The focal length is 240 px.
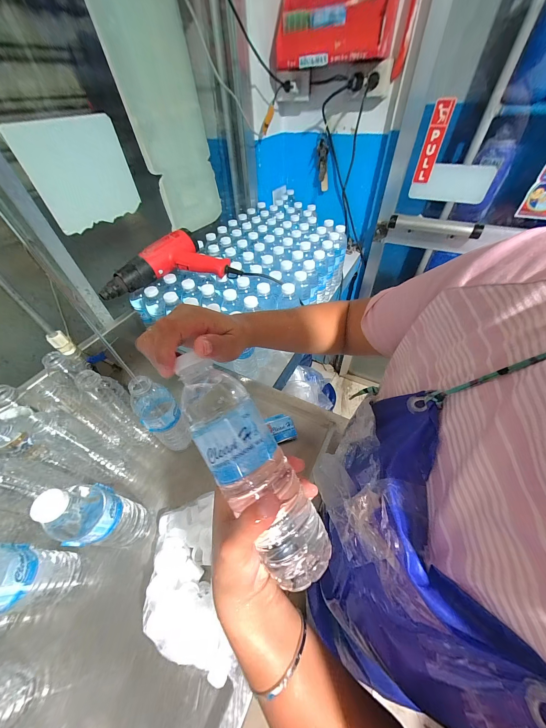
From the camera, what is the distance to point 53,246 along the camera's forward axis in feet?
1.61

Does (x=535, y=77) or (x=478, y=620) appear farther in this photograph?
(x=535, y=77)

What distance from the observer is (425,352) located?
23.9 cm

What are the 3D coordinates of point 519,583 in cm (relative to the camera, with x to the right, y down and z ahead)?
(12.4, 11.1, 12.3)

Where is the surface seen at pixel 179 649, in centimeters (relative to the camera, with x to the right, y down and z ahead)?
(-11.7, 35.7, 30.5)

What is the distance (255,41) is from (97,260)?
0.87m

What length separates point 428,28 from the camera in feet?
2.10

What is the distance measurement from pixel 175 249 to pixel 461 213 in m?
1.78

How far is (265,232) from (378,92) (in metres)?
0.53

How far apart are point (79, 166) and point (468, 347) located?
2.608 feet

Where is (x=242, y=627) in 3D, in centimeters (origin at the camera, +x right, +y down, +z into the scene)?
(-2.4, 20.8, 19.2)

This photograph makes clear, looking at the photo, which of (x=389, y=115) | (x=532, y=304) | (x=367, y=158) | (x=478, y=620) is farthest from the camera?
(x=367, y=158)

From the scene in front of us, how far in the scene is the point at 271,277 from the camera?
61.0 cm

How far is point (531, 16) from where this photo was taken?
40.56 inches

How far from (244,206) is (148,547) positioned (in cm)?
109.7

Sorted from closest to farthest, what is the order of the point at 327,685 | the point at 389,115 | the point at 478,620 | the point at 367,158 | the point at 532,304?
the point at 478,620 → the point at 532,304 → the point at 327,685 → the point at 389,115 → the point at 367,158

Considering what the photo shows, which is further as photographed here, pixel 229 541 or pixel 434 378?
pixel 434 378

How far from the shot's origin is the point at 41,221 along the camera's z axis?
45.9 centimetres

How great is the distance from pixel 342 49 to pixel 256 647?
1199 millimetres

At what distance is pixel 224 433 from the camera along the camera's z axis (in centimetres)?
18.8

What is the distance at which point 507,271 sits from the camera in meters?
0.19

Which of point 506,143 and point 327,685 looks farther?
point 506,143

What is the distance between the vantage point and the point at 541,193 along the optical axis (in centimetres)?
73.1
